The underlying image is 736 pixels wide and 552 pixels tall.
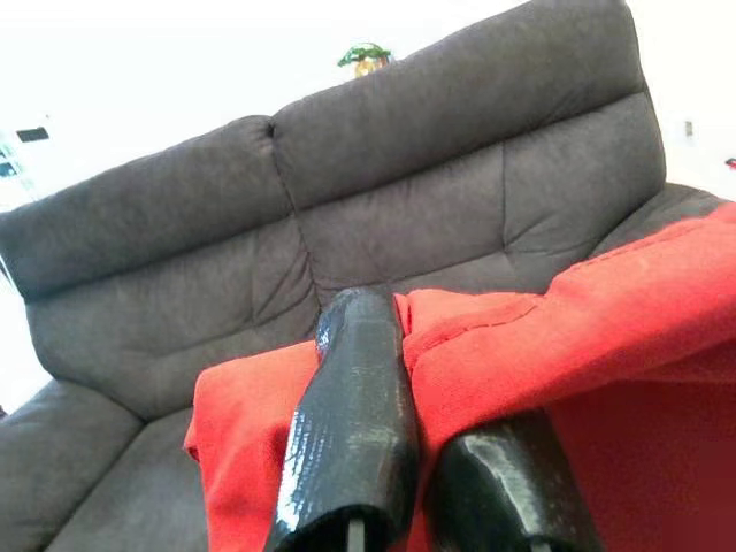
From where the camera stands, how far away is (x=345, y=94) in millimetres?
856

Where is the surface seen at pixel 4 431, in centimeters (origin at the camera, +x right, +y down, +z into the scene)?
(-69.4, 30.3, 87.7)

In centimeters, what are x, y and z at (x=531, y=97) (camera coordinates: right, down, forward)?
(28.1, -30.8, 82.4)

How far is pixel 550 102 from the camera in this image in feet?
2.724

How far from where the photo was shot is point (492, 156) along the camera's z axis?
86.2cm

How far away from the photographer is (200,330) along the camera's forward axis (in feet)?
3.098

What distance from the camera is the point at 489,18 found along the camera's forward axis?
83.6 centimetres

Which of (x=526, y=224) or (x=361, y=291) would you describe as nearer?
(x=361, y=291)

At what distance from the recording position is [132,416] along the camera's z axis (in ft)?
3.186

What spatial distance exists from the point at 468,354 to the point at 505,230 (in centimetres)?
83.3

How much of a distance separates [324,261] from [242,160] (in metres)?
0.250

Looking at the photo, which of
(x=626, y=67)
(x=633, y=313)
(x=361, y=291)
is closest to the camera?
(x=633, y=313)

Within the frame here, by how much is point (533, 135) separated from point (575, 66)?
0.131m

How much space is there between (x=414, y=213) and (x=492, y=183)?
0.498 feet

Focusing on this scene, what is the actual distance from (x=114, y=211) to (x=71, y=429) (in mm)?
427

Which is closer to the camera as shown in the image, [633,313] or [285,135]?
[633,313]

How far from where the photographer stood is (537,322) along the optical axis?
62 millimetres

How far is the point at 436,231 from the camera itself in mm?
871

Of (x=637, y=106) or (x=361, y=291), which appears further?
(x=637, y=106)

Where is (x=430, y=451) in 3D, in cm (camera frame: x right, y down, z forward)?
(0.7, 2.2, 5.7)

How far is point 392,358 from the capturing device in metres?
0.064

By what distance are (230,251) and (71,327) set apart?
1.249 ft

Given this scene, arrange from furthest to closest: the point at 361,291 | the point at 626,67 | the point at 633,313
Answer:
the point at 626,67, the point at 361,291, the point at 633,313
